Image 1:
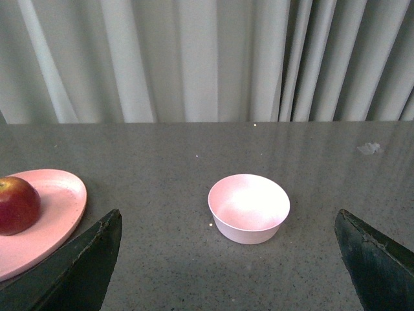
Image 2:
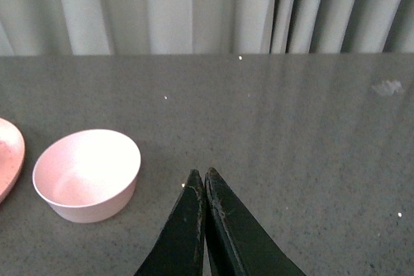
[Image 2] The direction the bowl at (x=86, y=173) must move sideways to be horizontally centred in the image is right.
